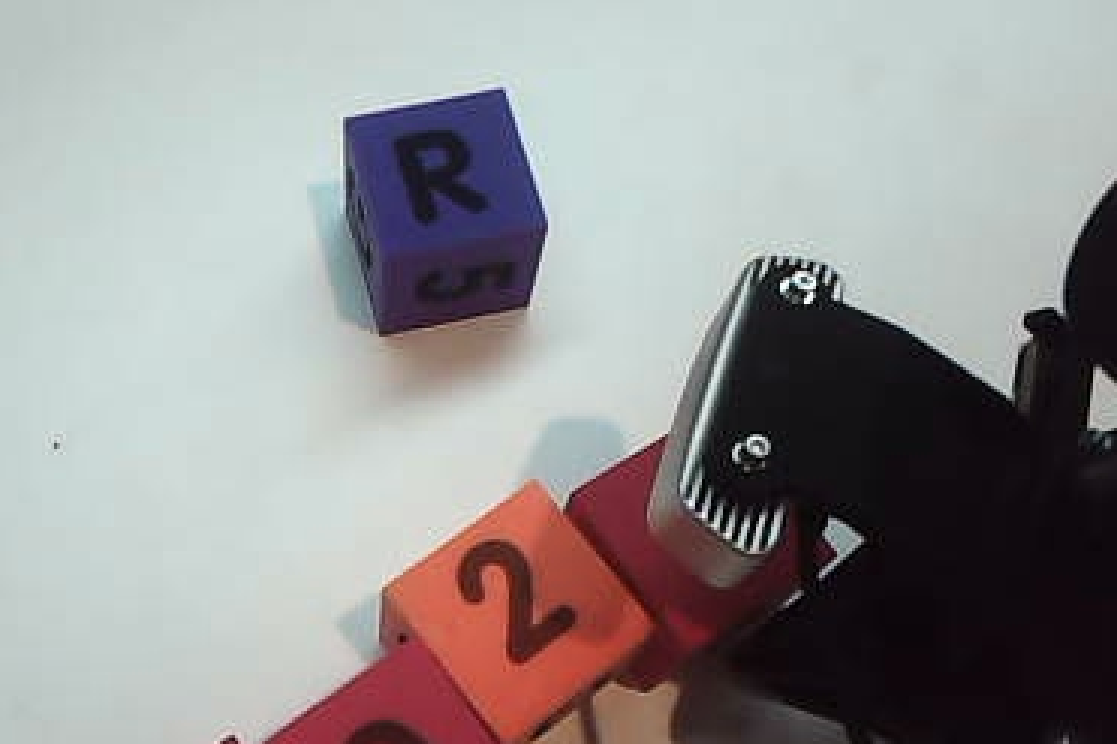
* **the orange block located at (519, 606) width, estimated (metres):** 0.049
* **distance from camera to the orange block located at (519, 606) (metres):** 0.349
